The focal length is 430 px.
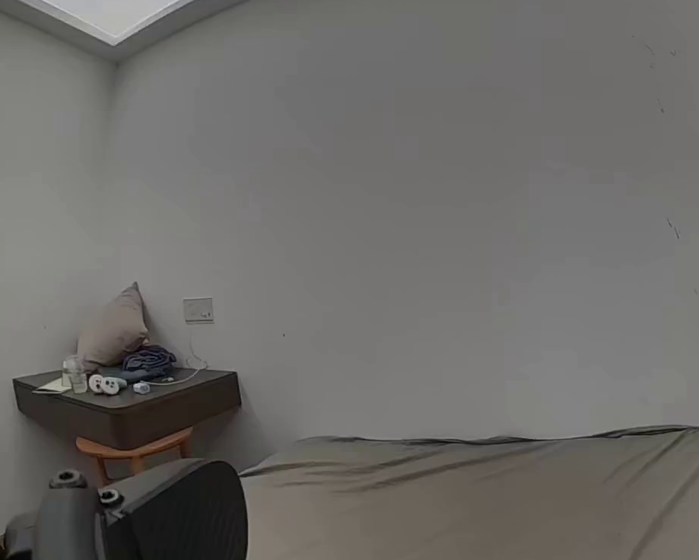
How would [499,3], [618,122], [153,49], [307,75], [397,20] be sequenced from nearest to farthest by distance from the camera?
[618,122], [499,3], [397,20], [307,75], [153,49]

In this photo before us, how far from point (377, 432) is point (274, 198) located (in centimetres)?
93.8

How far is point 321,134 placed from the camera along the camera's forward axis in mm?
1569

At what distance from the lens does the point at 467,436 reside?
4.441 feet

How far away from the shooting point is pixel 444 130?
1.363m

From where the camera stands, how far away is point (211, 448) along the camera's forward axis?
1.850 m

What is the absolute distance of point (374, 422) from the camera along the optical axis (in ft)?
4.916

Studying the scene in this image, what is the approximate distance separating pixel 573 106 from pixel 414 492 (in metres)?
1.252

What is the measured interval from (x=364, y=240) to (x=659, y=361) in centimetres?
105.3

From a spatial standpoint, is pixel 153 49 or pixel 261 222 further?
pixel 153 49

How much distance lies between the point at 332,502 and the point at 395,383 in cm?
51.0

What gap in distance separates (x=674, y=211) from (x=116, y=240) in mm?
2442

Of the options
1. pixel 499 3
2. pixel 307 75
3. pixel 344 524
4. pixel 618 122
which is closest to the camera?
pixel 344 524

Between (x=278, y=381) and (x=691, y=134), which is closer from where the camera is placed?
(x=691, y=134)

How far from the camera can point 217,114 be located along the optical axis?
1802 mm

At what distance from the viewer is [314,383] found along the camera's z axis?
5.239 feet

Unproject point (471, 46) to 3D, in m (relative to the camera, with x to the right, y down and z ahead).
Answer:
(0.377, -0.813, 1.318)

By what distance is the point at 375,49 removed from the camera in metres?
1.476

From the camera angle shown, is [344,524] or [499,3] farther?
[499,3]

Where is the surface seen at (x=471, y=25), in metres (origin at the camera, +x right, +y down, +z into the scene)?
(0.378, -0.904, 1.315)

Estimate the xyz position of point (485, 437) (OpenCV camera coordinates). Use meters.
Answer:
(0.424, 0.528, 1.326)

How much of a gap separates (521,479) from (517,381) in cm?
35.6

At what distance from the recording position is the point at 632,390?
1.112m
